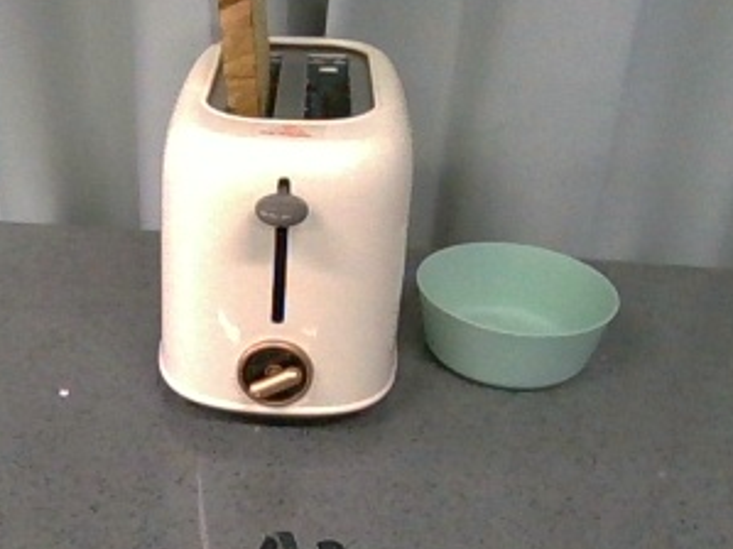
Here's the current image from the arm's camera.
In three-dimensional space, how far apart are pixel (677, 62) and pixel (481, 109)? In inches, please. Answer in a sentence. The real-world distance between pixel (677, 62) and pixel (481, 109) is approximately 5.2 inches.
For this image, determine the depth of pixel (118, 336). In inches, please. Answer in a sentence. In this image, the depth of pixel (118, 336) is roughly 24.2 inches.
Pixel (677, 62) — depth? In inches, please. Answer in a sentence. The distance between the lens and pixel (677, 62) is 28.3 inches.
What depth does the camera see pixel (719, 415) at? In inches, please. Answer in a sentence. Pixel (719, 415) appears at a camera distance of 23.3 inches.
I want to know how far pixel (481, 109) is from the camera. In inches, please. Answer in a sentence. In this image, the depth of pixel (481, 109) is roughly 29.2 inches.
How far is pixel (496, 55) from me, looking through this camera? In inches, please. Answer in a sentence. The z-distance from the camera to pixel (496, 55) is 28.3 inches.
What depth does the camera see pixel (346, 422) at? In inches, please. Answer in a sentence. The distance between the camera and pixel (346, 422) comes out to 21.6 inches.
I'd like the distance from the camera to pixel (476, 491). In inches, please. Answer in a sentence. The camera is separated from pixel (476, 491) by 19.8 inches.
